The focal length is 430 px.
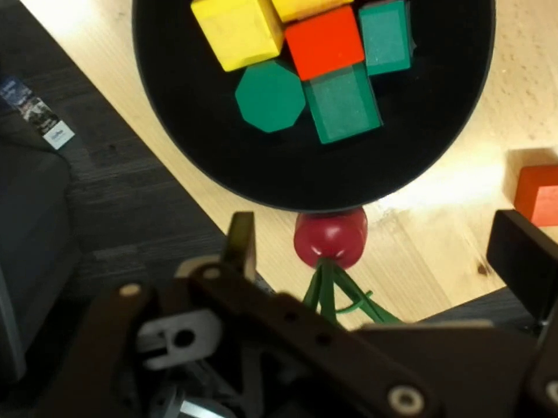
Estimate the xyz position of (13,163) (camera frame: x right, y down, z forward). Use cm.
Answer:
(-71.0, -12.2, 119.7)

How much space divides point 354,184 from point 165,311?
0.544 feet

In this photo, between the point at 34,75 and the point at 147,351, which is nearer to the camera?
the point at 147,351

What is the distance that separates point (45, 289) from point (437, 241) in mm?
1202

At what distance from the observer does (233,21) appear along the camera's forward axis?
0.213m

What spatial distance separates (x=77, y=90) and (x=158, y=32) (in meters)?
1.105

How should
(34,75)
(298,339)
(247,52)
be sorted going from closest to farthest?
1. (298,339)
2. (247,52)
3. (34,75)

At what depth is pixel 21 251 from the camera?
111.3cm

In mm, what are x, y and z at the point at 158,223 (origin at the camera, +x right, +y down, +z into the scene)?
(-384, 48, 1401)

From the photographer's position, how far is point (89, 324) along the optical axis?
3.76 inches

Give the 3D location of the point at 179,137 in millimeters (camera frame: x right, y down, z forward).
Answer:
(-56, -40, 246)

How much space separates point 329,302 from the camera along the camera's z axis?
0.233 metres

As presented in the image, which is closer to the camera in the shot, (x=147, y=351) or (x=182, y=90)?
(x=147, y=351)

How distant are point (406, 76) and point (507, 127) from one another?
8.8 centimetres

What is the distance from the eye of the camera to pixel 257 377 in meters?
0.100

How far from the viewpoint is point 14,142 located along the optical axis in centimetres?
129.3

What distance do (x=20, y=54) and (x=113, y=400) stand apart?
4.405ft

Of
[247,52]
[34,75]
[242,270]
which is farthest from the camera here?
[34,75]

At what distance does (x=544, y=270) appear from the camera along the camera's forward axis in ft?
0.401

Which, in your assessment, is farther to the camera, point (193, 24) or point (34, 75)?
point (34, 75)

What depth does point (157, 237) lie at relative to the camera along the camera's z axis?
1.428 metres

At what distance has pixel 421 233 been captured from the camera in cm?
32.3

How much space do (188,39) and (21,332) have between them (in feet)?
3.725
